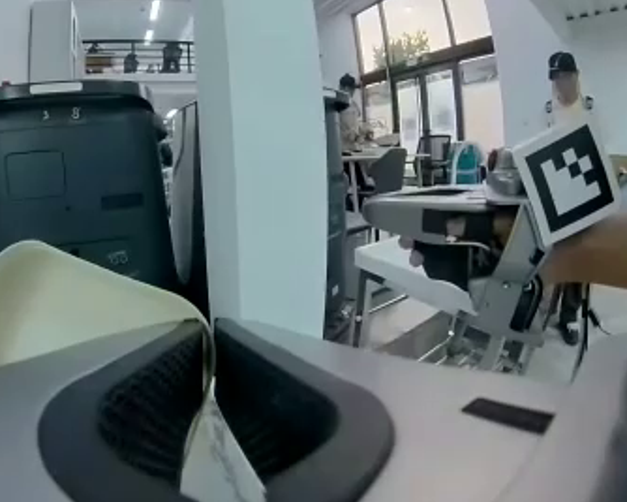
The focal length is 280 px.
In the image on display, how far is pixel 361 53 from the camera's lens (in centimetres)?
573.4

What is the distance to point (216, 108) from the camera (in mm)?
478

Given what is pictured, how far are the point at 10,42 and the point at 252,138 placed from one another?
150.2cm

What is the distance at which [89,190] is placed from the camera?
55.7cm

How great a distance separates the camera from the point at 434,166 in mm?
3470

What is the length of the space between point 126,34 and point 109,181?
512.9 cm

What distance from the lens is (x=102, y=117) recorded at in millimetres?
526

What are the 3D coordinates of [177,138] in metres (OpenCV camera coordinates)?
(-0.541, -0.457, 1.003)

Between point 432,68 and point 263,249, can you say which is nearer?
point 263,249

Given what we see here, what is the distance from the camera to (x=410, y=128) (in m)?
5.684

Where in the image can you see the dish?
(55,298)

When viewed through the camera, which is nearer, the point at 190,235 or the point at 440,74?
the point at 190,235

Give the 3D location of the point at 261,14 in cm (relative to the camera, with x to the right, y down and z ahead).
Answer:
(-6.3, -43.8, 41.4)

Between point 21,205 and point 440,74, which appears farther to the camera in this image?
point 440,74

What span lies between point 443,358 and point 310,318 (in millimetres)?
941

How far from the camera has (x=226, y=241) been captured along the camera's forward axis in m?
0.577

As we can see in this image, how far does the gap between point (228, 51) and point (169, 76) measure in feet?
16.525

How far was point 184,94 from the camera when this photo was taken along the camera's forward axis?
424.3 cm
